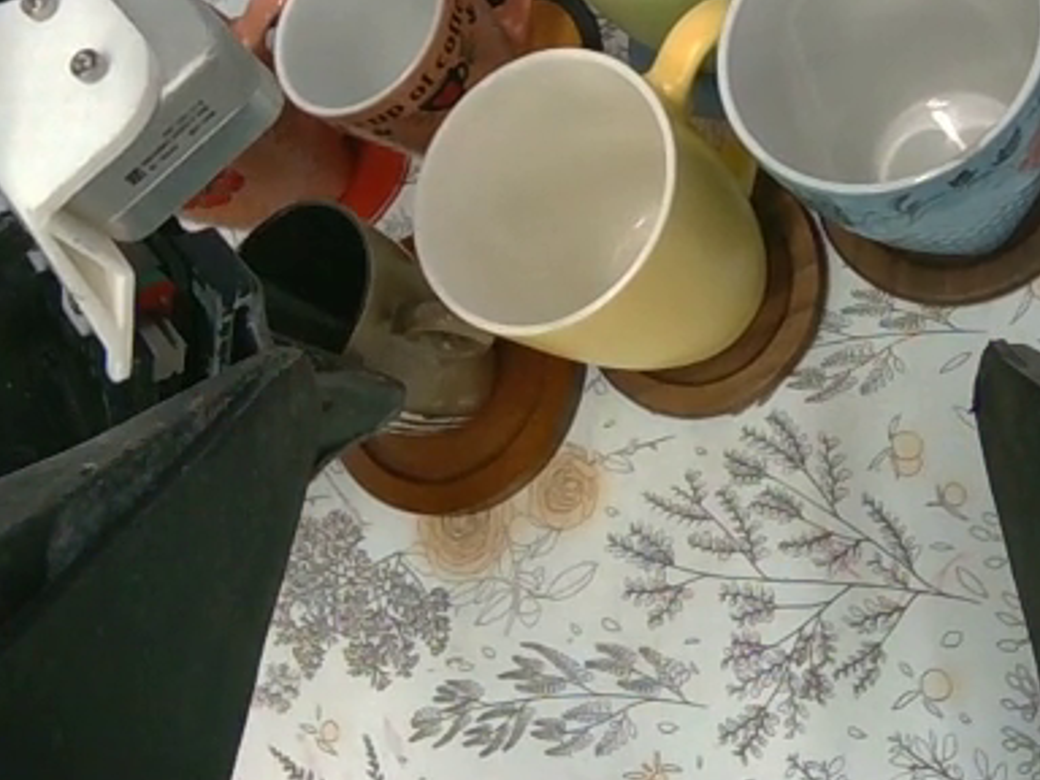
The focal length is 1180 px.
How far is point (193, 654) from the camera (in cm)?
11.1
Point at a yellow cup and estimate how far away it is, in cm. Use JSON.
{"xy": [586, 228], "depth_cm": 38.9}
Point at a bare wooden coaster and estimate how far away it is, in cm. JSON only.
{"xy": [450, 472], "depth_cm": 41.7}
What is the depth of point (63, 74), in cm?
19.7
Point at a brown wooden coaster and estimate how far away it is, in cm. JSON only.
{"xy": [946, 283], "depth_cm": 36.5}
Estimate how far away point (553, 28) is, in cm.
45.8
